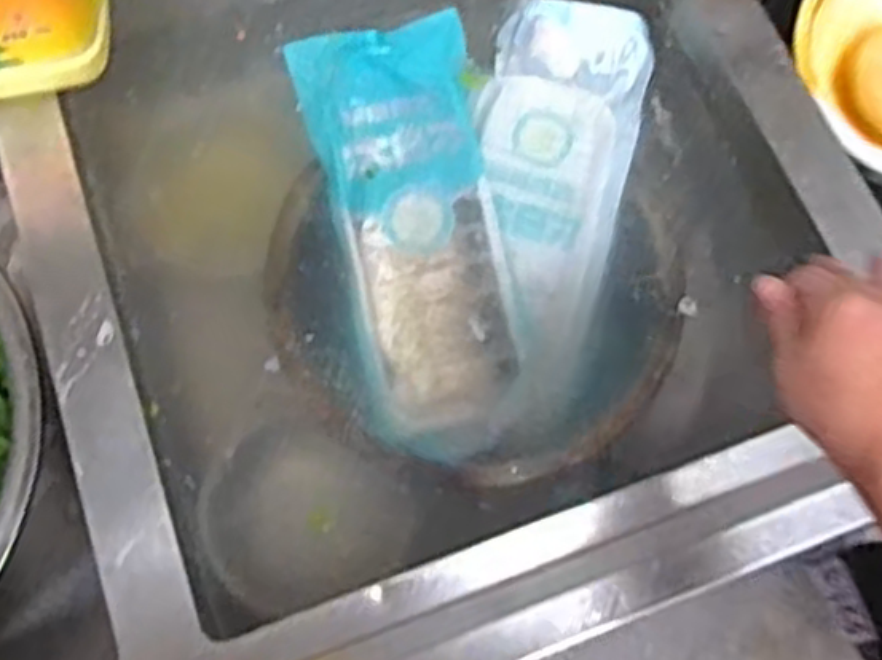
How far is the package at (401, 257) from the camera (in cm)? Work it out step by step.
Edge pixels: (373, 29), (458, 454)
Real size ~ 37.7 cm
Size in pixels = sqrt((458 - 373)**2 + (454 - 29)**2) = 433 px
Focal length ~ 1040 px
Distance = focal length * real size / size in pixels = 1040 * 37.7 / 433 = 90.5 cm
